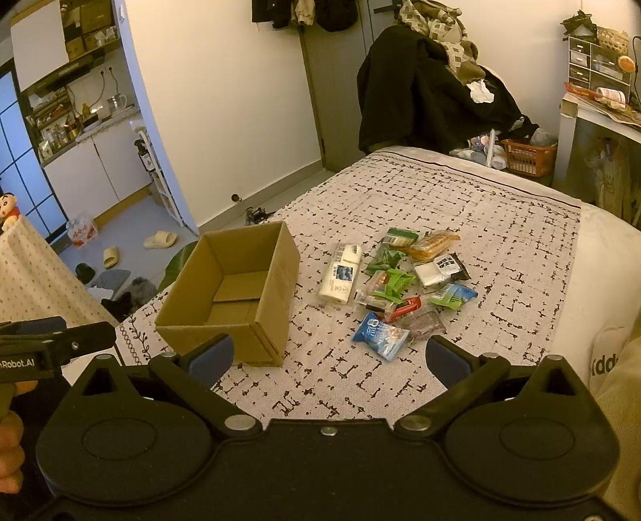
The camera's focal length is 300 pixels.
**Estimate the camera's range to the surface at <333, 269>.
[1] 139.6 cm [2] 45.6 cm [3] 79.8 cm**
2

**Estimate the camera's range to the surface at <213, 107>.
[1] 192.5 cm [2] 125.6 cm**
2

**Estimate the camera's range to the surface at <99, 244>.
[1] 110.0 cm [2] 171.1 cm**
2

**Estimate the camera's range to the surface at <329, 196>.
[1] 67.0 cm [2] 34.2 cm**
1

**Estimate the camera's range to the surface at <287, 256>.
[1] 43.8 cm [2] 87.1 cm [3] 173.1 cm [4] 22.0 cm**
1

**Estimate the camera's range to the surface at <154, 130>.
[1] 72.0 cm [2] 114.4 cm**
2

